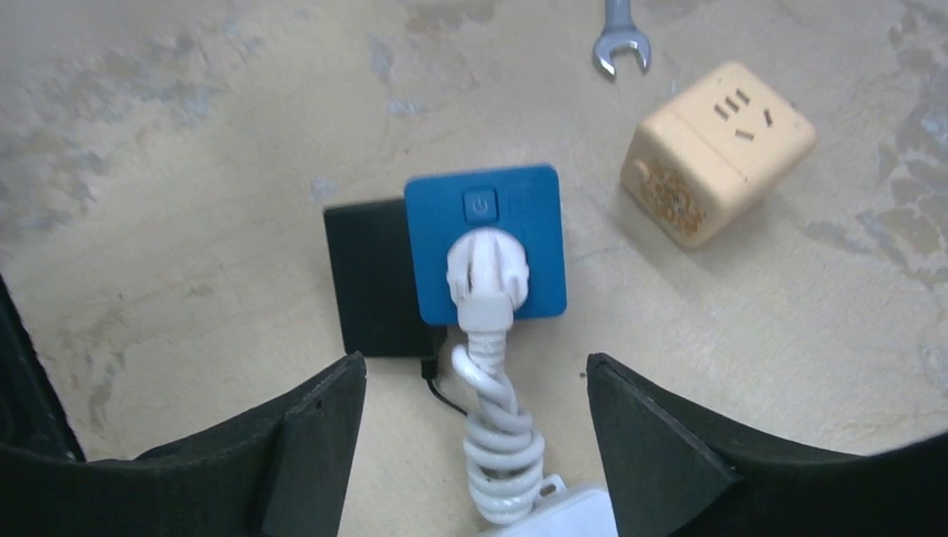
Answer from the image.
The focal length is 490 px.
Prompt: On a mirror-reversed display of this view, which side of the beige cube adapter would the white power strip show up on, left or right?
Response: Right.

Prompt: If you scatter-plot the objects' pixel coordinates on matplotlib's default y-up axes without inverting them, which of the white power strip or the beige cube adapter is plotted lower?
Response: The beige cube adapter.

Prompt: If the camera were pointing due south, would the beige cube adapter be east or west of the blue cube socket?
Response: West.

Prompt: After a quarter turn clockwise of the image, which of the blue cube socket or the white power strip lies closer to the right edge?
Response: The blue cube socket.

